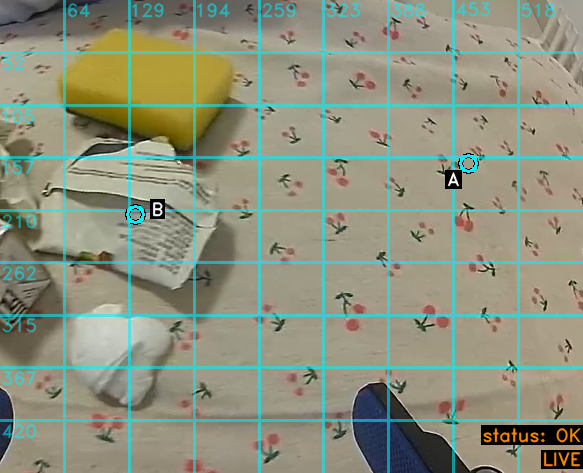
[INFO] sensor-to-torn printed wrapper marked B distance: 19 cm
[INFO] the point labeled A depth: 26 cm
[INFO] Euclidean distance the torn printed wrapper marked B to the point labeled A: 20 cm
